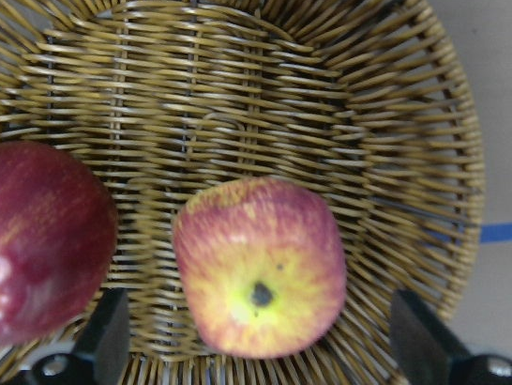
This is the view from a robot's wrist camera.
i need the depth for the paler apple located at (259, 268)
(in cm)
around 14.4 cm

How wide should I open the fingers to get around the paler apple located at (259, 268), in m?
around 0.058 m

